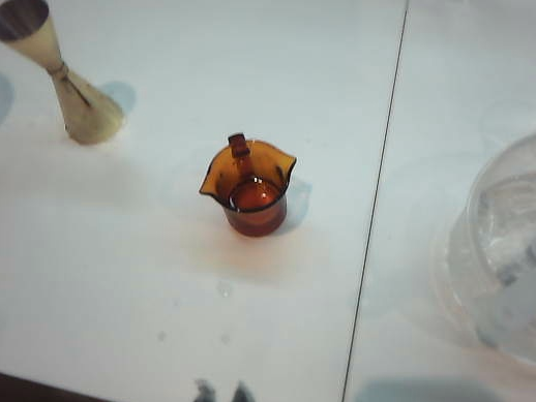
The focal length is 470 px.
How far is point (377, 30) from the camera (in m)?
0.454
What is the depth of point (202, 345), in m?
0.344
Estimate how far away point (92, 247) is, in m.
0.382
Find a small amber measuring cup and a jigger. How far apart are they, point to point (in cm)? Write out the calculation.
Small amber measuring cup: at (248, 190), depth ≈ 38.4 cm
Jigger: at (56, 75), depth ≈ 36.8 cm
Offset across the image ≈ 17.3 cm
Depth offset = 38.4 − 36.8 = 1.6 cm
Distance = √(offset across the image² + depth offset²) = √(17.3² + 1.6²) = 17.4 cm
